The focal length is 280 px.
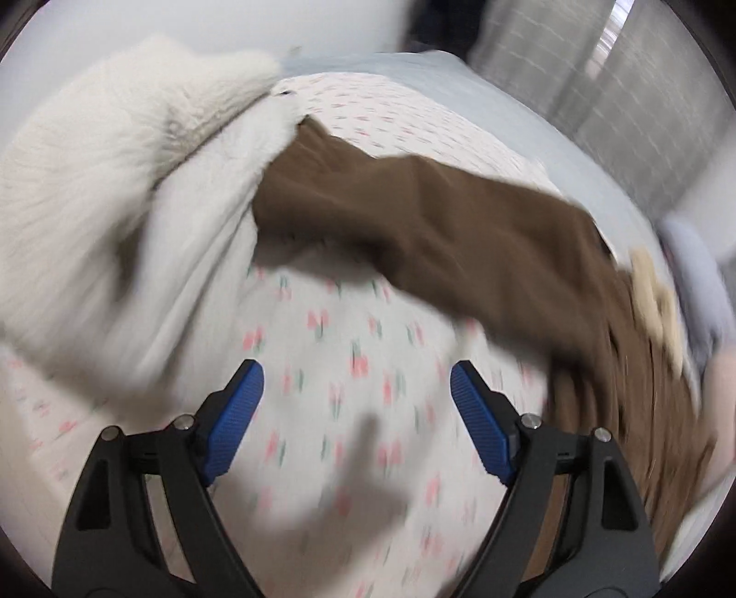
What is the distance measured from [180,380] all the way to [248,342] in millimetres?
39

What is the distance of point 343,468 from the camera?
106mm

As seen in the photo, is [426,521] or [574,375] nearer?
[426,521]

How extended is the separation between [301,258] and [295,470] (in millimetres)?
109

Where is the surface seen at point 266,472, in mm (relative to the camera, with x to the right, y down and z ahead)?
(-41, 72, 97)

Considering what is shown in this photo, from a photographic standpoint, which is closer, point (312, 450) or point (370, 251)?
point (312, 450)

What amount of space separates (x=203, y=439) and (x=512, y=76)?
95.14 inches

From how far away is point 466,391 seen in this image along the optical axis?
0.092 metres

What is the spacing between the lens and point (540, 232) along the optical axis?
0.192 m

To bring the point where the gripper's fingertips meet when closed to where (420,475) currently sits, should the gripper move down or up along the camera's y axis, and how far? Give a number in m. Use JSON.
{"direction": "down", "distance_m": 0.046}

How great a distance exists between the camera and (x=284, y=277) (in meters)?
0.147

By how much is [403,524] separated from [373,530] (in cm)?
1.4

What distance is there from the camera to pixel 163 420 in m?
0.098

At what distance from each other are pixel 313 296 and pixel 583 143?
2.397 metres

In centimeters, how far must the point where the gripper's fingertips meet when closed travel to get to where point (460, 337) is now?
6.3

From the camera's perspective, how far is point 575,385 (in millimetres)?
161

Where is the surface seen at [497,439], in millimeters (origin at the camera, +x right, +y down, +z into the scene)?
(38, 39, 66)

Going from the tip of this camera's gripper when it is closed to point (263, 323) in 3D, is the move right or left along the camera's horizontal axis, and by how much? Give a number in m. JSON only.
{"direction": "left", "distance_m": 0.048}

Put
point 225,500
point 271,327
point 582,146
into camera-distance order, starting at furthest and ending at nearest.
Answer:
1. point 582,146
2. point 271,327
3. point 225,500

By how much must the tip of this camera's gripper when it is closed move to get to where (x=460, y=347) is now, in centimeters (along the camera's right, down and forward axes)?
(5.5, -0.7, 2.3)

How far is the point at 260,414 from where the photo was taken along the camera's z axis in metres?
0.109

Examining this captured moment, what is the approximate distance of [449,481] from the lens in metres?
0.111

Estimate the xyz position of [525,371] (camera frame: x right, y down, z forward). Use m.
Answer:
(0.106, 0.048, 0.162)

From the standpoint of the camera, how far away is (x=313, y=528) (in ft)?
0.295

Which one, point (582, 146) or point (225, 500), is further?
point (582, 146)

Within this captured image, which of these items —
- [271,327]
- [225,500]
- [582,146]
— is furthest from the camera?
[582,146]

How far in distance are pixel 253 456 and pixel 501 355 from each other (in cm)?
15.1
